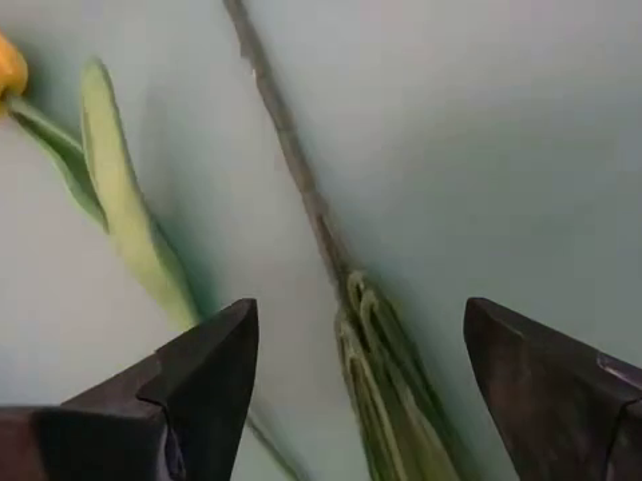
| point [353, 352] distance from lens | 15.0 centimeters |
| depth at point [327, 346] | 16.1 centimeters |
| larger camera distance point [175, 148] or point [456, 118] | point [175, 148] |
| point [92, 277] range from camera | 17.4 centimeters |
| measured depth of point [368, 47] | 13.1 centimeters |
| depth reading for point [531, 51] | 12.2 centimeters |
| est. distance point [531, 51] to point [327, 346] | 11.6 centimeters |
| estimated 3D distance, point [175, 148] to point [353, 352] | 9.5 centimeters |
